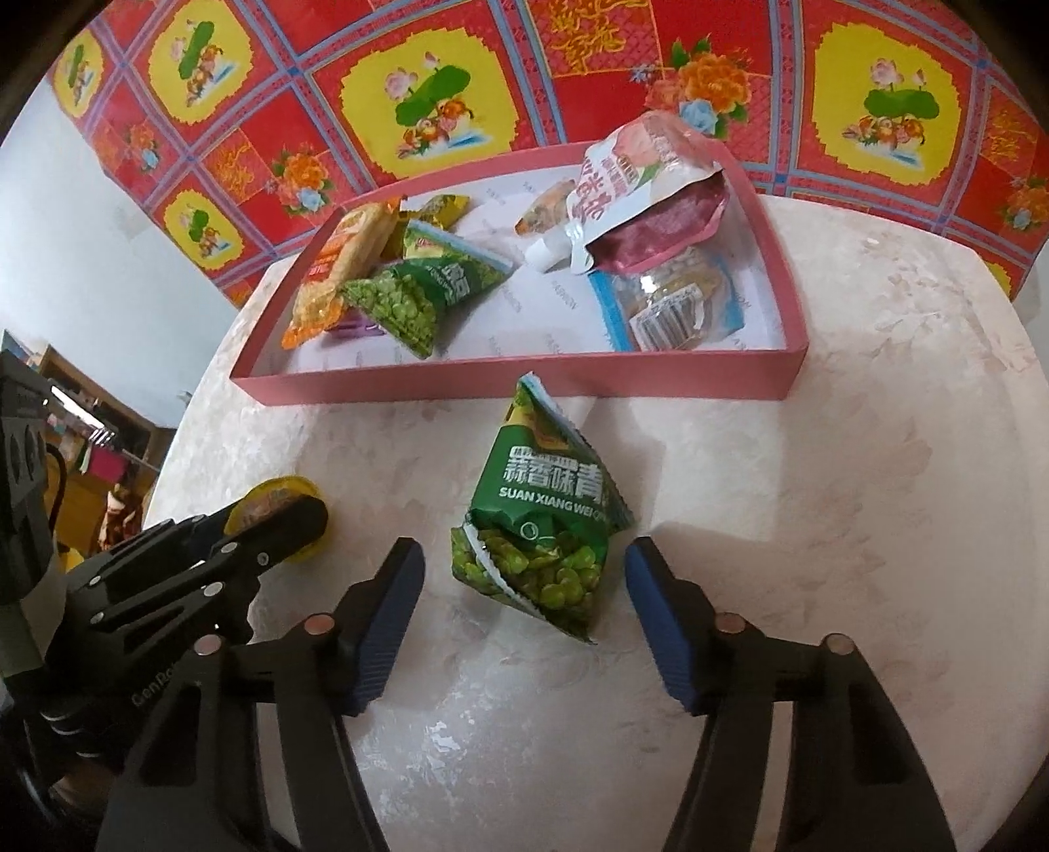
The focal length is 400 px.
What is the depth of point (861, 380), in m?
0.123
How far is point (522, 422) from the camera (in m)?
0.112
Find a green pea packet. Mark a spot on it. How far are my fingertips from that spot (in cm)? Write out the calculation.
Where the fingertips would meet: pixel (529, 550), depth ≈ 12.9 cm
Green pea packet: pixel (541, 518), depth ≈ 10.2 cm
Forward = object depth - fingertip depth = 10.2 - 12.9 = -2.7 cm
Right of the fingertips ≈ 0.3 cm
Down from the fingertips ≈ -1.6 cm
Distance = sqrt(forward^2 + right^2 + down^2) = sqrt((-2.7)^2 + 0.3^2 + (-1.6)^2) = 3.2 cm
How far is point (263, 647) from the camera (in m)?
0.065
